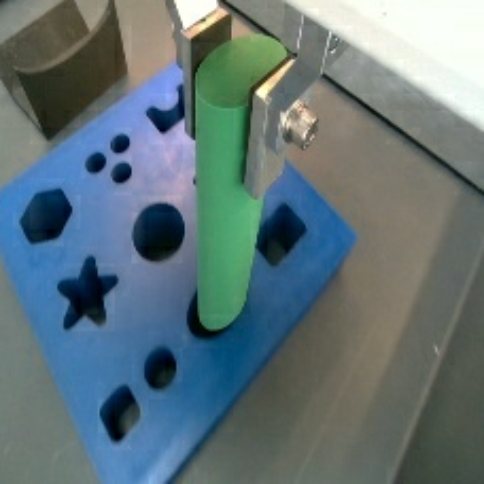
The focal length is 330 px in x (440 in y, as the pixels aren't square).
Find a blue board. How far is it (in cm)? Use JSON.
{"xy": [141, 385], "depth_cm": 22.7}
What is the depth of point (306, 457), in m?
0.252
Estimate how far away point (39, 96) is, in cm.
34.5
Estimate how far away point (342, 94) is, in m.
0.408
